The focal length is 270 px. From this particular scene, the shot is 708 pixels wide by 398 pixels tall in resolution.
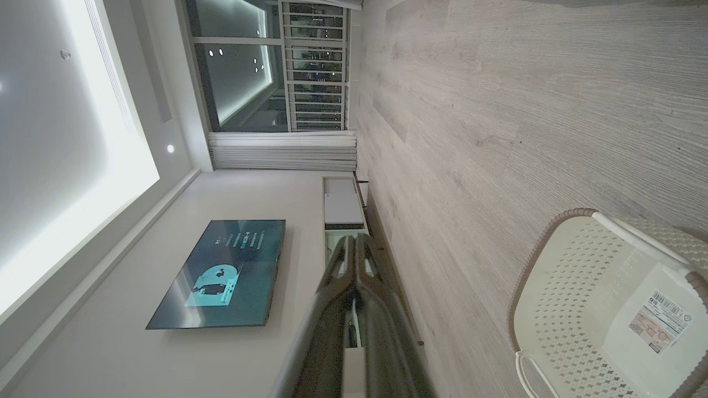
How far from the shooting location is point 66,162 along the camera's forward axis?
2457 mm

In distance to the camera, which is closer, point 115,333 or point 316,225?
point 115,333

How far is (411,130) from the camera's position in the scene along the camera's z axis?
1587 millimetres

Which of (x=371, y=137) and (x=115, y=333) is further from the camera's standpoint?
(x=371, y=137)

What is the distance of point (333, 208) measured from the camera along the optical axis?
2452 millimetres

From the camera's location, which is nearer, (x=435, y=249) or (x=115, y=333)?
(x=435, y=249)

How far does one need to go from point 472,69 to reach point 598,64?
48.0cm

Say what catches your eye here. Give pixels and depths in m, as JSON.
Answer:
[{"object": "wall television", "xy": [221, 274], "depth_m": 2.153}, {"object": "low cabinet", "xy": [341, 204], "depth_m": 2.512}, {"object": "basket", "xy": [614, 310], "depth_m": 0.451}]

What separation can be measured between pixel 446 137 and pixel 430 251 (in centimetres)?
54.5

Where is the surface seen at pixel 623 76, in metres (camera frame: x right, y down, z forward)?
(0.448, -0.207, 0.439)

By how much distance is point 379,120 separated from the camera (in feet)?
8.15

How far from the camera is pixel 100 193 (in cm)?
277.6

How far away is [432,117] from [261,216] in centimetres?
233.5

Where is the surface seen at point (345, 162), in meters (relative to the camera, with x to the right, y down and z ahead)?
(-0.122, -0.573, 4.212)

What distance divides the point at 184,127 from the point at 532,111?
177.20 inches

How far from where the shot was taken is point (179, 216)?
3025mm

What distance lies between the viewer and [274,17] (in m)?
3.84

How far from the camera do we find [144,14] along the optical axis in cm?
342.6
